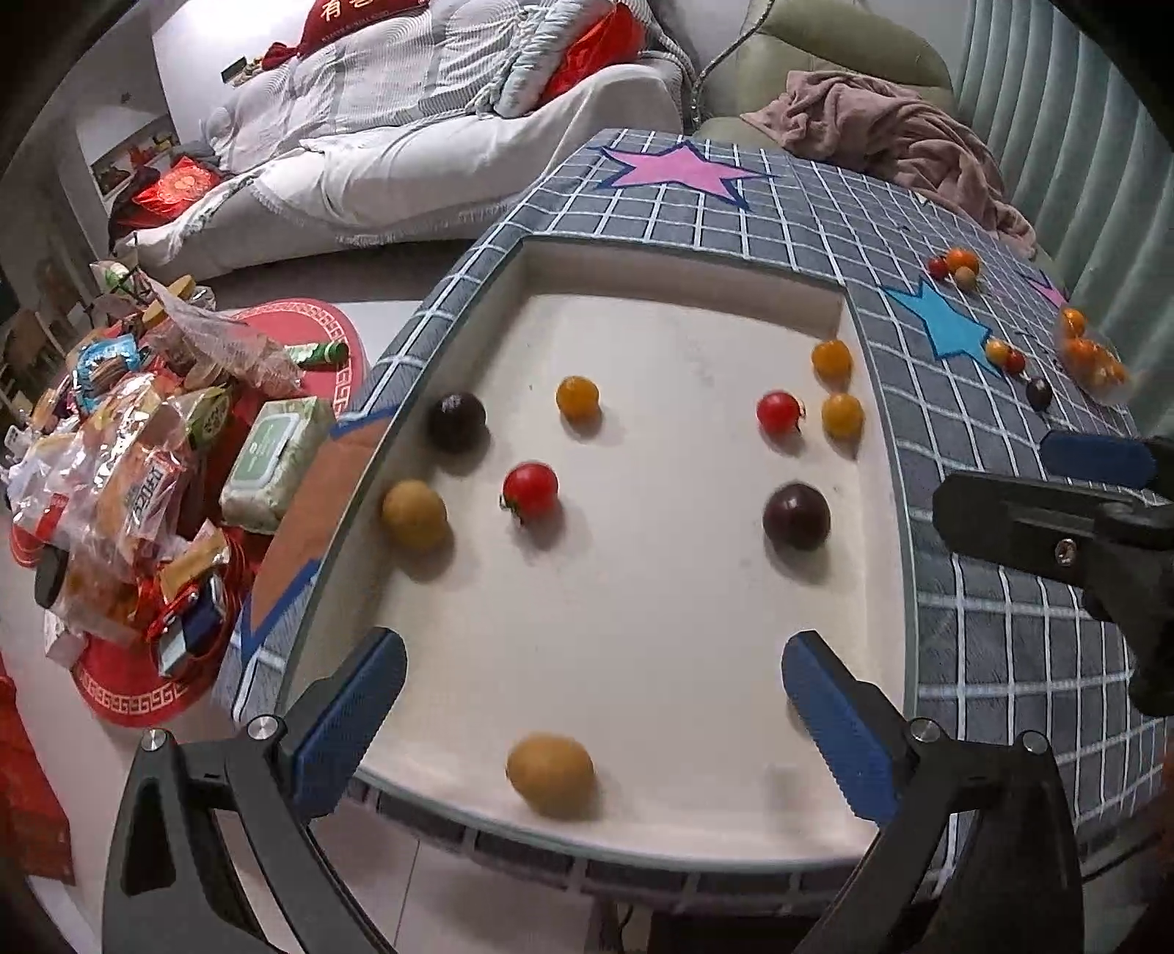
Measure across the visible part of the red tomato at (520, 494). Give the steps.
Physical size ≈ 2.2 cm
Opposite edges: (500, 494), (558, 494)
Apparent size = 558 − 500 = 58 px
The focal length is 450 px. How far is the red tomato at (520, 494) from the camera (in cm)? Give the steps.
Depth = focal length × physical size ÷ apparent size = 450 × 2.2 ÷ 58 = 17.1 cm
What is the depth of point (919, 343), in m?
0.25
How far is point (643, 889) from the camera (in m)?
0.11
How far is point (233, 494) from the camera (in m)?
0.36
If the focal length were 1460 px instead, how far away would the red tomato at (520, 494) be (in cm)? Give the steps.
Depth = focal length × physical size ÷ apparent size = 1460 × 2.2 ÷ 58 = 55.4 cm
